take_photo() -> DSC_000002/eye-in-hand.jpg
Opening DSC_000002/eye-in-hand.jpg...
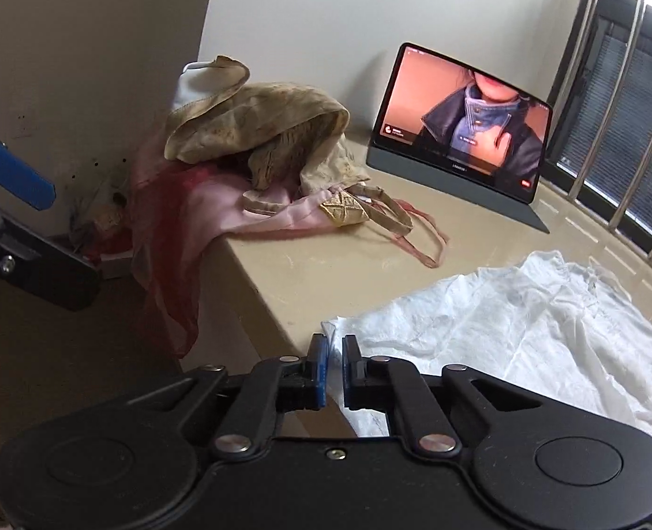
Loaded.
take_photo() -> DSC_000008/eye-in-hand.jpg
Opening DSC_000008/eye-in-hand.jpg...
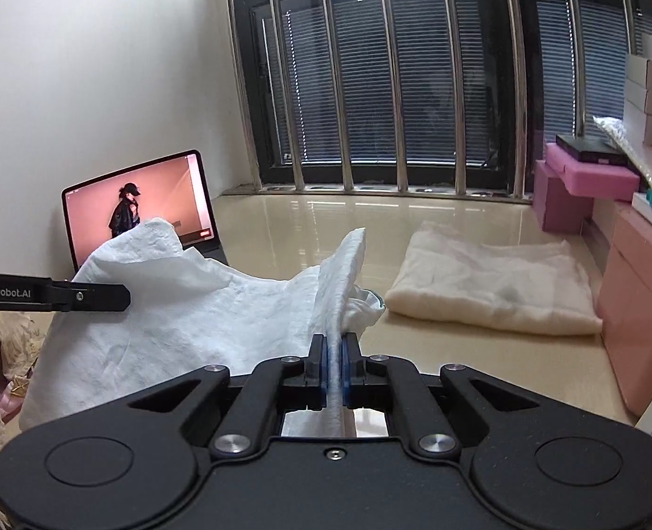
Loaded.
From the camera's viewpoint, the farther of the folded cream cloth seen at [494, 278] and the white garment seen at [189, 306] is the folded cream cloth.
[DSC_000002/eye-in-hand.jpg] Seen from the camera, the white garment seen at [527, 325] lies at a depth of 0.22 m.
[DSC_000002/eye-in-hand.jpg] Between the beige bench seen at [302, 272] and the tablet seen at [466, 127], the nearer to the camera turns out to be the beige bench.
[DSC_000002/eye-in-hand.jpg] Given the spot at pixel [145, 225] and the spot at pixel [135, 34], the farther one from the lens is the spot at pixel [135, 34].
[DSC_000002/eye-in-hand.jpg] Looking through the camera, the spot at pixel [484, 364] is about 0.17 m away.
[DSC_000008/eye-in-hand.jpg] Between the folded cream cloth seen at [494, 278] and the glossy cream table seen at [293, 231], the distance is 0.37 m.
